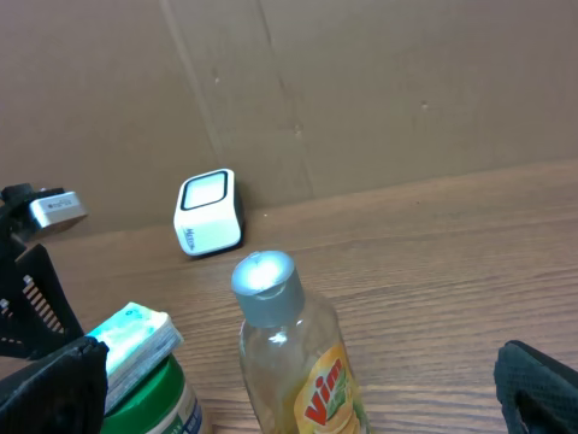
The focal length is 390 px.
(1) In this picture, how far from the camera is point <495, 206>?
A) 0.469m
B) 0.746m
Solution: A
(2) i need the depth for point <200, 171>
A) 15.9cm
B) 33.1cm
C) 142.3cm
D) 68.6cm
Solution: D
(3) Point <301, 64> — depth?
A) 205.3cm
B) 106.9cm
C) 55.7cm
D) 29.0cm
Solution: C
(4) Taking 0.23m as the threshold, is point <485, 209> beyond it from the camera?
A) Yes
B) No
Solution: A
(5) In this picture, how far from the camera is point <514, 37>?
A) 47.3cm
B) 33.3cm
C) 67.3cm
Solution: A
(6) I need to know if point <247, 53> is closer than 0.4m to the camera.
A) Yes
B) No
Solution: B
